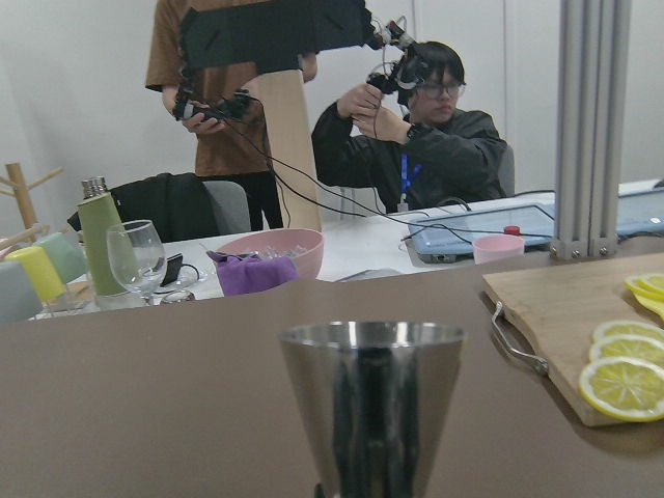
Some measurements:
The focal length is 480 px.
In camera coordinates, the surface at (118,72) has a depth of 2349 millimeters.
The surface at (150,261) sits 688 millimeters from the camera.
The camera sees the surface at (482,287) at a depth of 547 millimeters.
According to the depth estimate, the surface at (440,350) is 122 millimeters from the camera.
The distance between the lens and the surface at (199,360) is 479 millimeters.
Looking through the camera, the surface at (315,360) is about 123 millimeters away.
